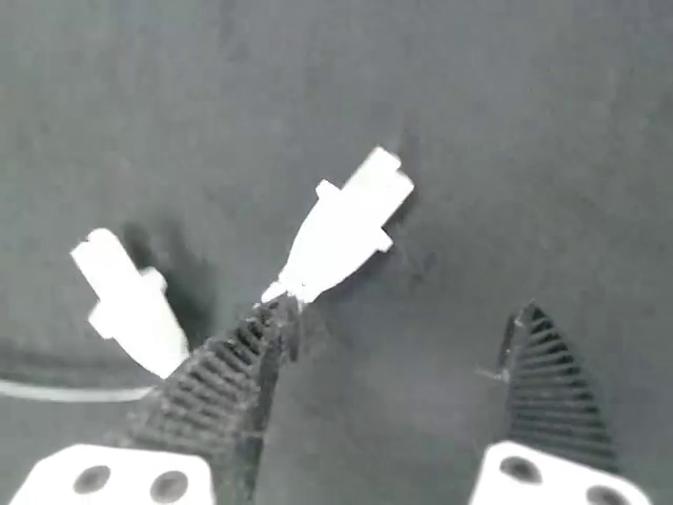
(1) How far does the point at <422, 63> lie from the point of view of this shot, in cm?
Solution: 12 cm
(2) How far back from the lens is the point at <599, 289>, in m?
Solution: 0.14 m
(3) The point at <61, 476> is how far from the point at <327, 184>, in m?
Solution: 0.09 m
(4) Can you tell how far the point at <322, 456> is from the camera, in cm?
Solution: 14 cm
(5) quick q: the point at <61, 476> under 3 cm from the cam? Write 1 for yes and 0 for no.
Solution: 0
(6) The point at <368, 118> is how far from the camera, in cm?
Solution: 13 cm
